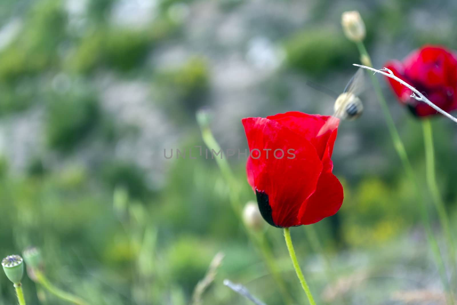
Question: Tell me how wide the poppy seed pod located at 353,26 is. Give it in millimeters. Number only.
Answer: 10

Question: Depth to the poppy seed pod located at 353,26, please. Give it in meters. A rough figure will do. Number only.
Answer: 0.30

